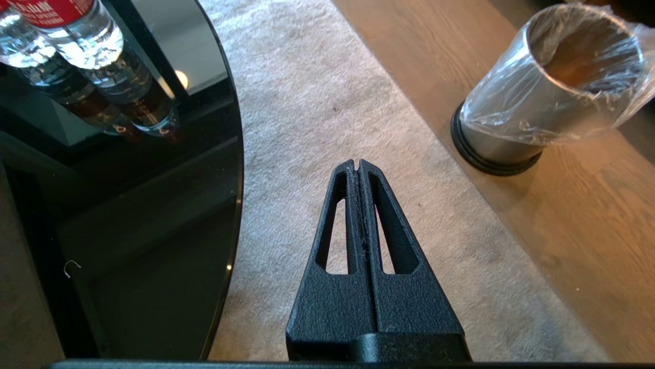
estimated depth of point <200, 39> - 36.8 centimeters
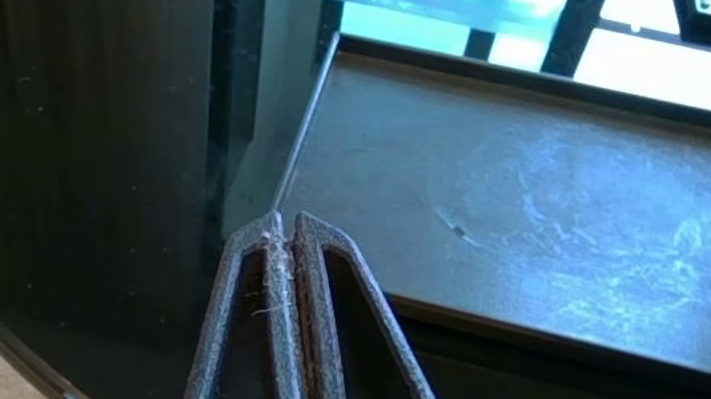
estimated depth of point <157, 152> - 55.5 centimeters
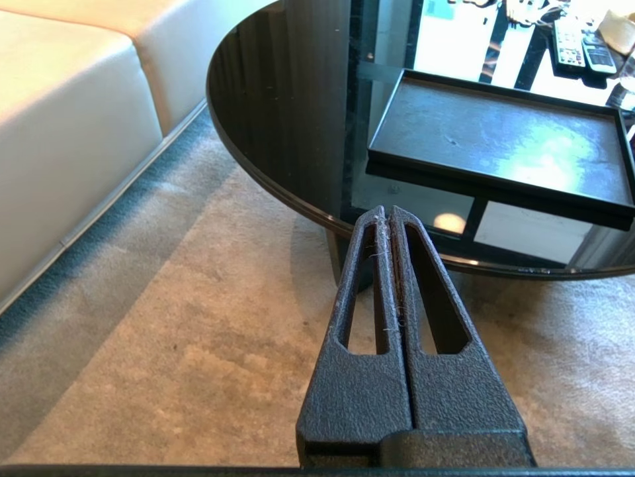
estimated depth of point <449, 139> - 61.8 centimeters
